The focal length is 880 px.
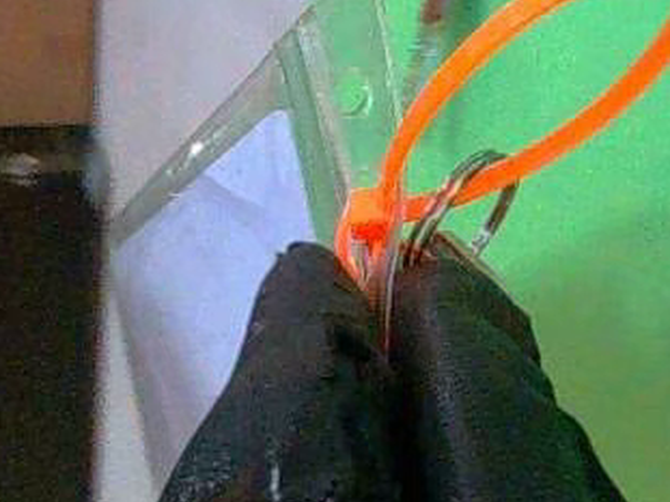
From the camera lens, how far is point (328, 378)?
0.068 metres

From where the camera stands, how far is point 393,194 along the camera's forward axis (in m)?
0.097

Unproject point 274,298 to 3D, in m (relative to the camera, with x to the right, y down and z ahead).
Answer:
(-0.006, 0.005, 0.083)

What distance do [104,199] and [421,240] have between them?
59.4 centimetres

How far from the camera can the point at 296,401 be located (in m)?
0.067

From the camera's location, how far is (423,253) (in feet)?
0.308

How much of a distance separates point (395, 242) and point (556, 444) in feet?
0.104

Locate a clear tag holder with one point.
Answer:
[259, 169]

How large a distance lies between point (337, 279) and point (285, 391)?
18 millimetres

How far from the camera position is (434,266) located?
89mm

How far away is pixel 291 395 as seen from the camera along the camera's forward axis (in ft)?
0.222

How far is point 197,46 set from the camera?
0.437 metres

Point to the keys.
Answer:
[464,190]

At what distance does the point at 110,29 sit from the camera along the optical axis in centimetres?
60.6

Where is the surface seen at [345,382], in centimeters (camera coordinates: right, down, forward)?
(0.1, 1.1, 7.0)
